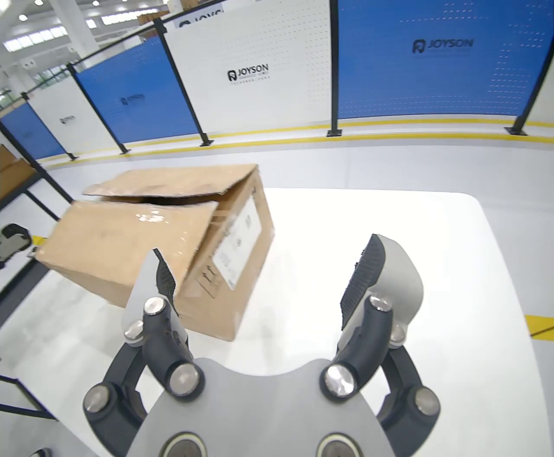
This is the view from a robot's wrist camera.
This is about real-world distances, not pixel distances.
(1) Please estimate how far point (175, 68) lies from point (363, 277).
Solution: 2649 millimeters
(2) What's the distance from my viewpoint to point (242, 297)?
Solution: 339 millimeters
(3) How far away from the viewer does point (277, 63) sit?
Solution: 1772 millimeters
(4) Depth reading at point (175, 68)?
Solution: 1957 millimeters
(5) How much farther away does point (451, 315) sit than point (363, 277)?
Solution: 188 millimeters
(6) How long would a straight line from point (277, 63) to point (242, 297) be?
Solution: 2126 millimeters
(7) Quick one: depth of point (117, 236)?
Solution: 274 millimeters
